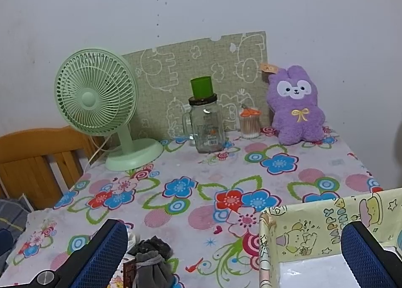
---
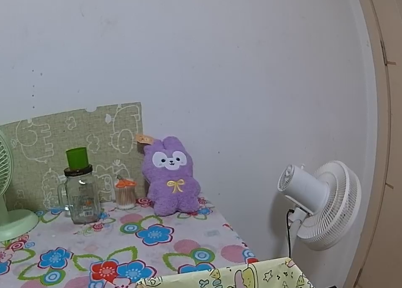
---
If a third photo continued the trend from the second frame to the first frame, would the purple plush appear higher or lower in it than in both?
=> higher
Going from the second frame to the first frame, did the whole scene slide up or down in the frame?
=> up
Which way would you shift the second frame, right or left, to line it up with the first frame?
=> right
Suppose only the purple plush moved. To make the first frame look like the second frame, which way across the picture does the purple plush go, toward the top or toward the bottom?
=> toward the bottom
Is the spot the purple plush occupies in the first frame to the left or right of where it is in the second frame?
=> right
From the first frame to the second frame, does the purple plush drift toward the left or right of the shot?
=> left
